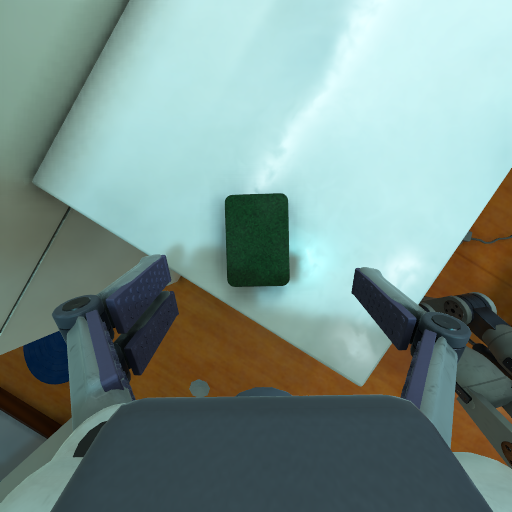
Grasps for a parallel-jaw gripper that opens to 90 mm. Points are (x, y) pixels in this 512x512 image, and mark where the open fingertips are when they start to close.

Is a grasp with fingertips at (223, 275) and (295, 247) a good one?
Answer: Yes

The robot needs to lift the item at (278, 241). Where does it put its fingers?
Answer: [[220, 241], [296, 240]]

